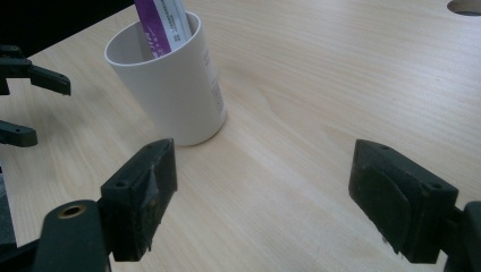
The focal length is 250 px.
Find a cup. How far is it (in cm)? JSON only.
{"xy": [170, 83], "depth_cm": 17.9}
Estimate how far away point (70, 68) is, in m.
0.391
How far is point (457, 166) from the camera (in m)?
0.179
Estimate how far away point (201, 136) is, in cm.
22.9
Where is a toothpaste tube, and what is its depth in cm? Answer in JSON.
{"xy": [162, 16], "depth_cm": 19.1}
